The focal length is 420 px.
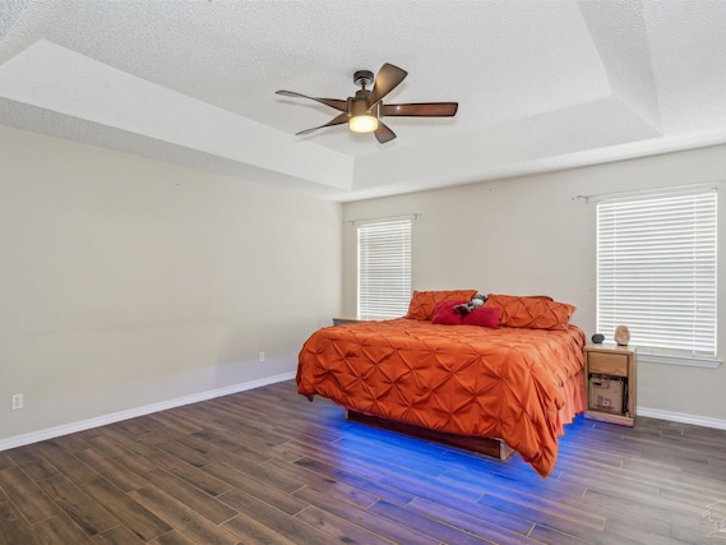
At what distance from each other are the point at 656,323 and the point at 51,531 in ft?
15.3

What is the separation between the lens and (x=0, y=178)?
3.17m

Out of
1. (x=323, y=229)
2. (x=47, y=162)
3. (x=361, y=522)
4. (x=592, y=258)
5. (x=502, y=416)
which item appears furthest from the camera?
(x=323, y=229)

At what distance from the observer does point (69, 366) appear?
3.51 metres

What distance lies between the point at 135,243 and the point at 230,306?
122cm

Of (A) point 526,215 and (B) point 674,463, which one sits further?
(A) point 526,215

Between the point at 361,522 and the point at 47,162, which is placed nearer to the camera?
the point at 361,522

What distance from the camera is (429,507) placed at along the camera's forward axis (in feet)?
7.55

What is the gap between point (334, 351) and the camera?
3.54 metres

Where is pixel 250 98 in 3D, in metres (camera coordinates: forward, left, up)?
(3.46, 0.93, 1.44)

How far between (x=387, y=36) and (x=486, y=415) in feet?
8.07

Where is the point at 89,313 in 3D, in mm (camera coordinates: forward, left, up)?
(3635, 2377, -356)

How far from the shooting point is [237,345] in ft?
15.8

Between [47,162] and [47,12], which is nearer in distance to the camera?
[47,12]

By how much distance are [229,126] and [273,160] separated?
634 millimetres

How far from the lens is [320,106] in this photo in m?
3.58

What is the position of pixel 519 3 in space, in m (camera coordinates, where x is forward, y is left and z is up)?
(2.24, -0.85, 1.45)

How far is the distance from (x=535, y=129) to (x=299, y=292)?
11.2ft

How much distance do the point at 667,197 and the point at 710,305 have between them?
3.30 ft

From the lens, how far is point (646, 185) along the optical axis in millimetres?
3843

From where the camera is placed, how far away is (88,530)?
2.13m

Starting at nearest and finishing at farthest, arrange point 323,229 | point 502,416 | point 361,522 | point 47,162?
point 361,522, point 502,416, point 47,162, point 323,229

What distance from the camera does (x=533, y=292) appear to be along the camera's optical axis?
14.7 ft
